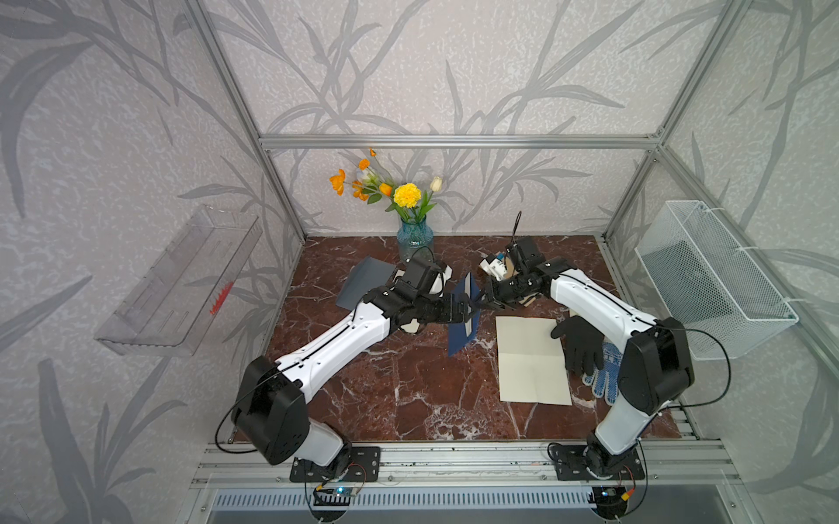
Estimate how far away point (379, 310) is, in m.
0.56
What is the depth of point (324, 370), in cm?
46.9
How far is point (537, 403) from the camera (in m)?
0.84
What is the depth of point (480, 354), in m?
0.93
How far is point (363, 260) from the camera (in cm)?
112.7
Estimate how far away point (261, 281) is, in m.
1.01
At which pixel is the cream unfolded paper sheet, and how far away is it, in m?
(534, 376), 0.887 m
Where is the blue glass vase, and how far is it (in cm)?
(415, 241), 104.7 cm
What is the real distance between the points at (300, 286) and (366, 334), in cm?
67.1
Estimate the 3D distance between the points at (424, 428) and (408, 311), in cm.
39.1
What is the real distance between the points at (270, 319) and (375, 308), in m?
0.68
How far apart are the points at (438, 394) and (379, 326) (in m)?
0.42
